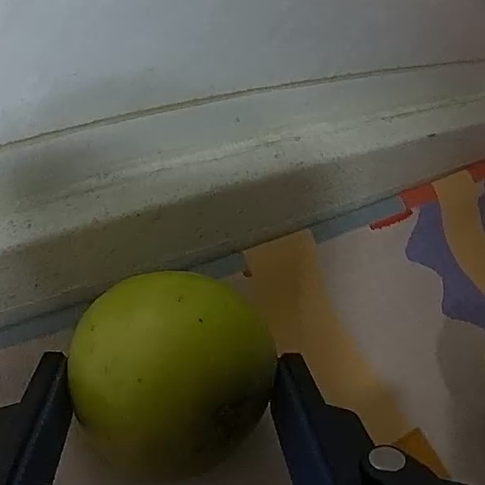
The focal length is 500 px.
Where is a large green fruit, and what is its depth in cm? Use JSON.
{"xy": [170, 359], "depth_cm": 9.6}
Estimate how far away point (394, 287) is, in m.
0.161
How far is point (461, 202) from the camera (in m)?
0.179
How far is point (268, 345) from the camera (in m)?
0.110
